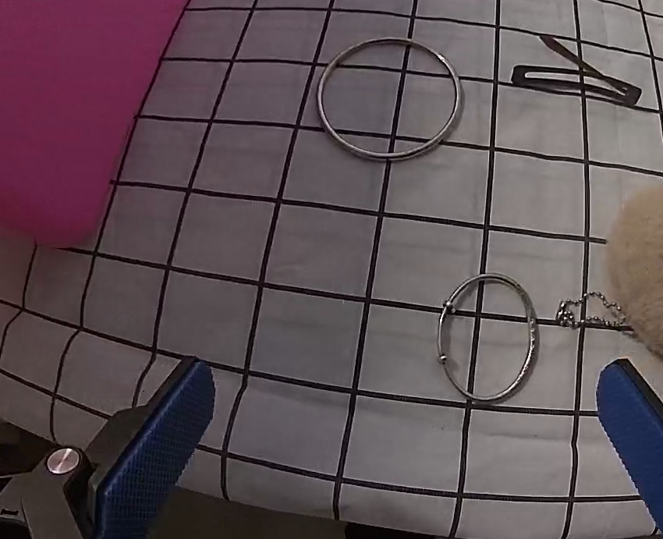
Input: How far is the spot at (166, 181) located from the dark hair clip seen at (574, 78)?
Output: 0.212 metres
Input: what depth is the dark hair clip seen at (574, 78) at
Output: 0.206 metres
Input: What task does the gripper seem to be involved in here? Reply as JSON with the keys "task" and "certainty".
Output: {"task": "picking up or arranging small accessories on a fabric-covered surface", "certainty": "low"}
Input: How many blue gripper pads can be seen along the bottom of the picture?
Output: Two blue gripper pads can be seen.
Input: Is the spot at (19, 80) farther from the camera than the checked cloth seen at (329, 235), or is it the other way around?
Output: the checked cloth seen at (329, 235)
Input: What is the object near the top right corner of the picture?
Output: It is a dark hair clip, lying open.
